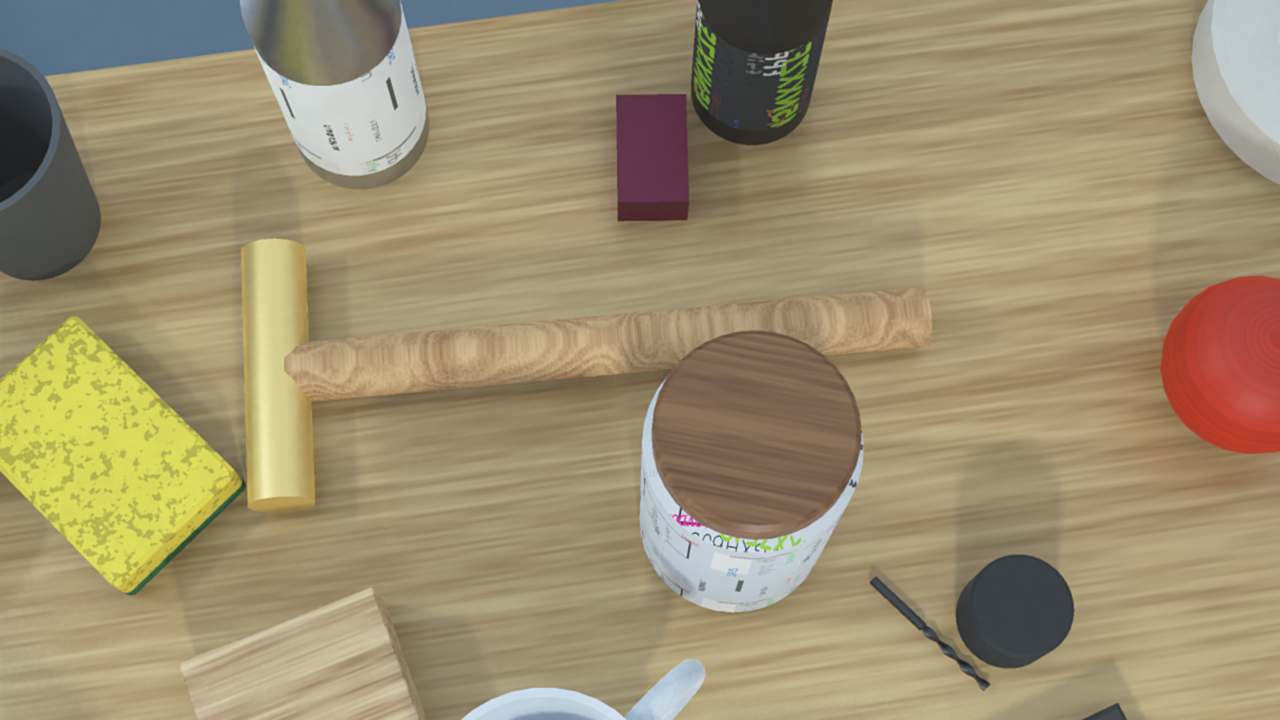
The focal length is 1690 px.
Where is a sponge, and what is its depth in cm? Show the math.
Position in the image: (107, 457)
Edge pixels: (15, 366), (188, 543)
Size in the image = √((188 − 15)² + (543 − 366)²) = 248 px
True size ≈ 10.2 cm
Distance = focal length × true size / size in the image = 1690 × 10.2 / 248 = 69.5 cm
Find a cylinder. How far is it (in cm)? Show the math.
Position in the image: (1014, 611)
Edge pixels: (971, 652), (1058, 572)
Size in the image = √((1058 − 971)² + (652 − 572)²) = 118 px
True size ≈ 4.6 cm
Distance = focal length × true size / size in the image = 1690 × 4.6 / 118 = 65.9 cm
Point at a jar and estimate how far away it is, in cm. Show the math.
Position in the image: (746, 468)
Edge pixels: (646, 418), (838, 520)
Size in the image = √((838 − 646)² + (520 − 418)²) = 217 px
True size ≈ 7.4 cm
Distance = focal length × true size / size in the image = 1690 × 7.4 / 217 = 57.6 cm
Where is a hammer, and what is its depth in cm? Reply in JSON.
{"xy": [493, 355], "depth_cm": 68.9}
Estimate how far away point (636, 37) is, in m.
0.76
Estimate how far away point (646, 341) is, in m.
0.69
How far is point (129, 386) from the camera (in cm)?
68.5
